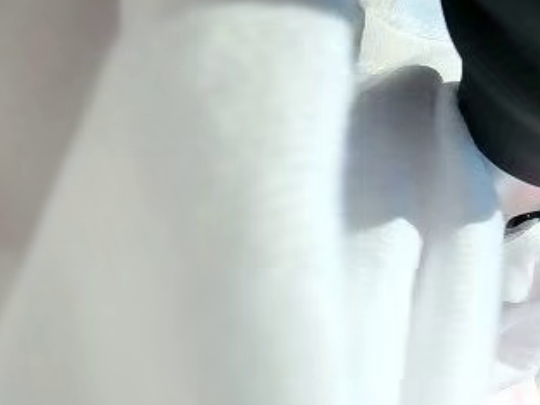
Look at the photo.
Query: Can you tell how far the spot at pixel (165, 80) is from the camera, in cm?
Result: It's about 8.3 cm away.
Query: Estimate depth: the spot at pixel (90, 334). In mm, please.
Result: Close to 96 mm.
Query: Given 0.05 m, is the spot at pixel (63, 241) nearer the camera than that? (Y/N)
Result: N.
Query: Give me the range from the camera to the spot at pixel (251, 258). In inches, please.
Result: Its depth is about 3.2 in.
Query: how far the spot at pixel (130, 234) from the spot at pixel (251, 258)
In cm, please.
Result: ~2.2 cm
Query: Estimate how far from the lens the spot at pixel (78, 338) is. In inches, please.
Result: 3.8 in.
